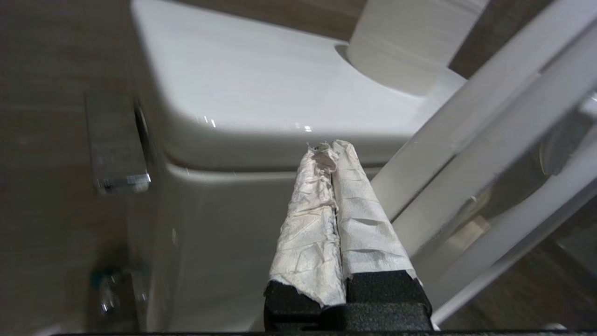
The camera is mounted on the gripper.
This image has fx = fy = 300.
[INFO] depth of the surface at column 13, row 234: 0.462 metres
[INFO] viewer distance to the surface at column 19, row 183: 0.416 metres
[INFO] distance camera to the surface at column 69, row 146: 0.420 metres
[INFO] the surface at column 43, row 263 depth: 0.525 metres
[INFO] the surface at column 38, row 170 camera depth: 0.418 metres
[INFO] nearer the camera, the surface at column 68, row 284 or the surface at column 21, row 88: The surface at column 21, row 88
